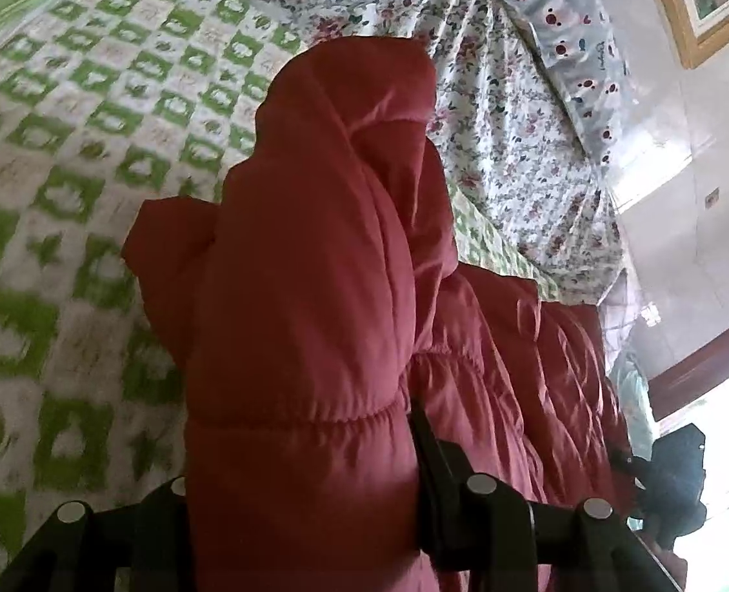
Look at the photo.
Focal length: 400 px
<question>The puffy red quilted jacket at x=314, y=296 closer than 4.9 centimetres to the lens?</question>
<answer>no</answer>
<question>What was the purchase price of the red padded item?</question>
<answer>The photo cannot show its price.</answer>
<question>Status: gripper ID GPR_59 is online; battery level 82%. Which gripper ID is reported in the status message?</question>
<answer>The reported gripper ID is GPR_59.</answer>
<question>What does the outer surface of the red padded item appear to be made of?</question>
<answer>It appears to be made of a smooth, slightly shiny synthetic fabric.</answer>
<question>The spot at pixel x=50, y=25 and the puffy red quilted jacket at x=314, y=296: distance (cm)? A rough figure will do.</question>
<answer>38</answer>
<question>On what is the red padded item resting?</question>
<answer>The red padded item is resting on a green-and-white checked cloth.</answer>
